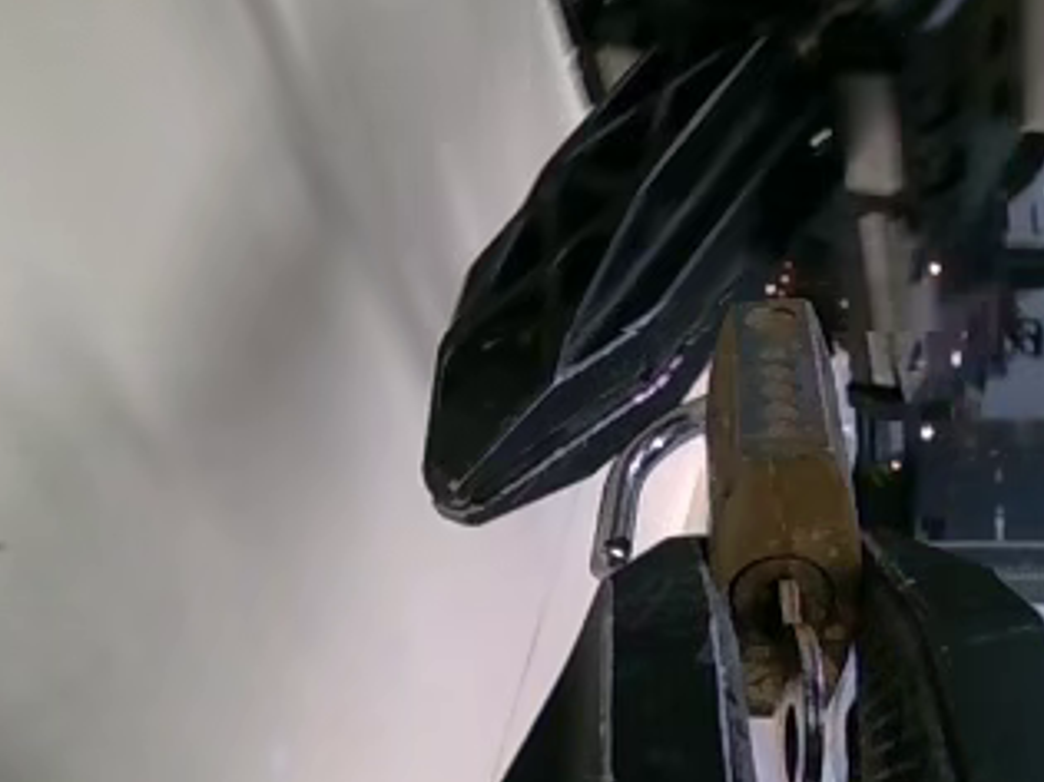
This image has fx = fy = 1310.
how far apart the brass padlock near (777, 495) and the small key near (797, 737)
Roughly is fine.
2 centimeters
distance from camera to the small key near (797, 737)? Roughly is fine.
10 centimeters
